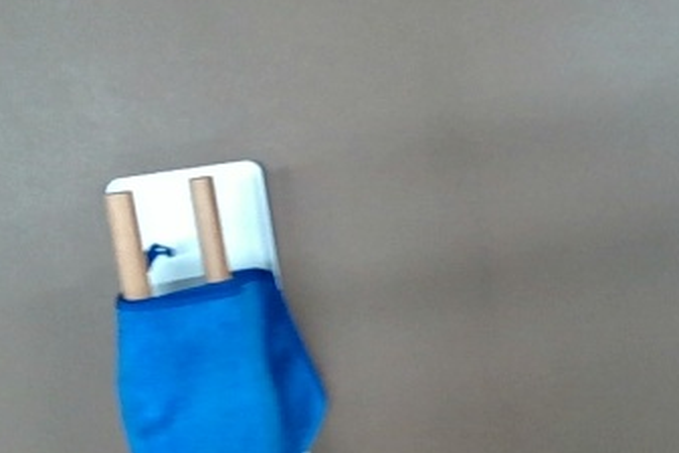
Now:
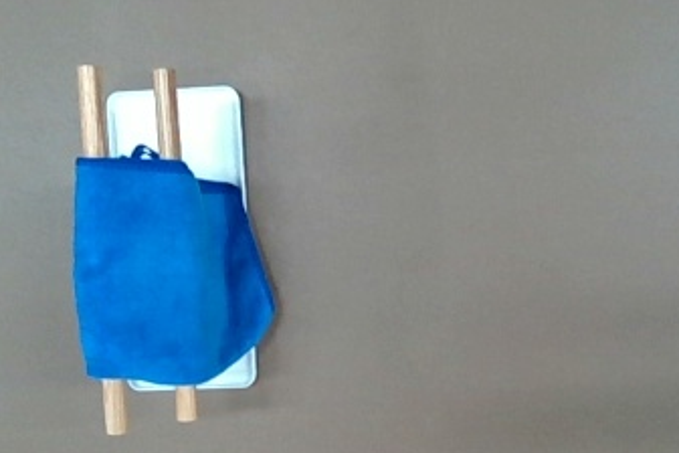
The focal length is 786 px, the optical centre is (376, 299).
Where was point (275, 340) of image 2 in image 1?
[327, 427]
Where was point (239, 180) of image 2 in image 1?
[270, 263]
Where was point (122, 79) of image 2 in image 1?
[126, 162]
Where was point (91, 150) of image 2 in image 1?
[134, 289]
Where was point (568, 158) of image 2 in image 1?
[623, 202]
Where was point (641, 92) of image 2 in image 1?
out of view
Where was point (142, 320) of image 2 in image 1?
out of view
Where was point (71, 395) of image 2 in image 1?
out of view
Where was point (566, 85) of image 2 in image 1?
[617, 125]
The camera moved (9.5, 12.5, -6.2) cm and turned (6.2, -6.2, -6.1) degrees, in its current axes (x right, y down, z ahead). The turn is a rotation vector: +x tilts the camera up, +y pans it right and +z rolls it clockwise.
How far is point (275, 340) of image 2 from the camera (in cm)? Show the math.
Match in image 1: (327, 427)
Lens distortion: small
Corrected for the turn = (327, 427) rotated by (-6.2, 6.2, 6.1) degrees = (394, 514)
Disparity in y = 514 − 340 = 174 px
Pixels from centre = 514 − 299 = 215 px
Depth = (focal length × move down − pixels from centre × move ahead) / disparity = (786 × 12.5 − 215 × (-6.2)) / 174 = (9825 − (-1333)) / 174 = 11158 / 174 = 64.1 cm
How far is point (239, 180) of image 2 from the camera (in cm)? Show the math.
Match in image 1: (270, 263)
Lens distortion: small
Corrected for the turn = (270, 263) rotated by (-6.2, 6.2, 6.1) degrees = (355, 342)
Disparity in y = 342 − 180 = 162 px
Pixels from centre = 342 − 299 = 43 px
Depth = (focal length × move down − pixels from centre × move ahead) / disparity = (786 × 12.5 − 43 × (-6.2)) / 162 = (9825 − (-266.6)) / 162 = 10091.6 / 162 = 62.3 cm
